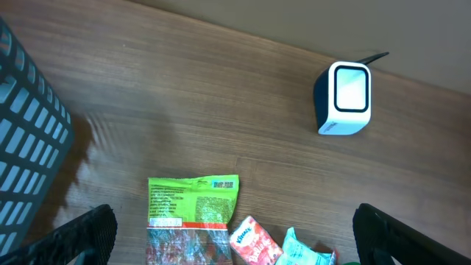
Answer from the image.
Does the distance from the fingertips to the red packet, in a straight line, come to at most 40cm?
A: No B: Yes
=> B
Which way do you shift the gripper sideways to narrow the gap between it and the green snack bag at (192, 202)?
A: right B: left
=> B
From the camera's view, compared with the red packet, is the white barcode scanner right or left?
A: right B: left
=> A
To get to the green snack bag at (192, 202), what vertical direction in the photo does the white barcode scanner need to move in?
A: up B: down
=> B
